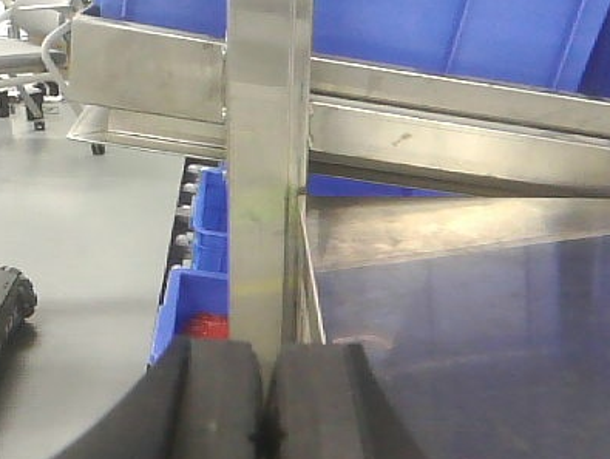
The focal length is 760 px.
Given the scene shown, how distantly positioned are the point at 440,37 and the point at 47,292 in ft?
5.032

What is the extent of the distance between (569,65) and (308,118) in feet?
0.864

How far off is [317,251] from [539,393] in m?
0.175

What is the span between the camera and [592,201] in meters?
0.648

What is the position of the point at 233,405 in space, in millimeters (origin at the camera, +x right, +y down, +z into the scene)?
(-9, 22, 97)

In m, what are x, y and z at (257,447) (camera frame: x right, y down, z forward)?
(-0.006, 0.026, 0.091)

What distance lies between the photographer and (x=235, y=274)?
63.4 centimetres

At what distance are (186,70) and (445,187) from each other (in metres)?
0.238

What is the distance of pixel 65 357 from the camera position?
1663 millimetres

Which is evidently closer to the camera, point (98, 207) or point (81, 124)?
point (81, 124)

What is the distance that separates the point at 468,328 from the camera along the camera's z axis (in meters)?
0.419

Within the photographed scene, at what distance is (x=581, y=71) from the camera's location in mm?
710

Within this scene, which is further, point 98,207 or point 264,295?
point 98,207

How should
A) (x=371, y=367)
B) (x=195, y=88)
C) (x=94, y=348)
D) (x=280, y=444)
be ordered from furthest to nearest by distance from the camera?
(x=94, y=348) → (x=195, y=88) → (x=371, y=367) → (x=280, y=444)

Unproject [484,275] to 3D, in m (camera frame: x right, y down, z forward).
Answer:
(0.111, 0.029, 0.489)

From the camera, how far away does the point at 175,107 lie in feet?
2.050

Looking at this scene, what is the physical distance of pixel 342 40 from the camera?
2.200 feet

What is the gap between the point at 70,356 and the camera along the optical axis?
1672 millimetres

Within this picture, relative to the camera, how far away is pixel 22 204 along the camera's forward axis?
2463 mm

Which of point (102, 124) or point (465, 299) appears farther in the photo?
point (102, 124)

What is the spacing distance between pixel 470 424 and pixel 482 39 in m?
0.437

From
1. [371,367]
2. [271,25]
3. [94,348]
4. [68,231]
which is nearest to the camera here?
[371,367]

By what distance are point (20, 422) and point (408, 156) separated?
1.126 meters
